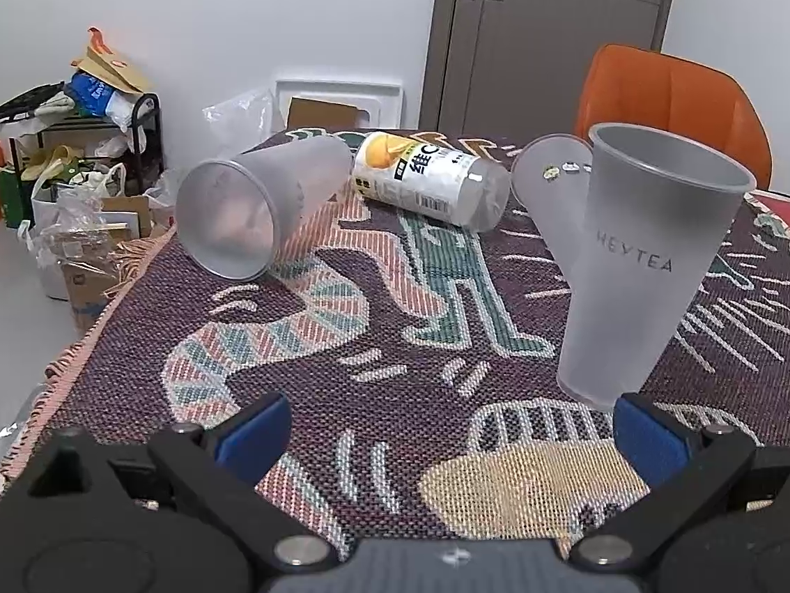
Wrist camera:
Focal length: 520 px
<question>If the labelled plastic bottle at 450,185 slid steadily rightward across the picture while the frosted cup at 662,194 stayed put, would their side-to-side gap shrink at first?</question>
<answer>yes</answer>
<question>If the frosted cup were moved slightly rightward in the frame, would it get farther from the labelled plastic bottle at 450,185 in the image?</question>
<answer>yes</answer>
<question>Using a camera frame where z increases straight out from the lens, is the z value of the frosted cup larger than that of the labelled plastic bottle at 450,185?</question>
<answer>no</answer>
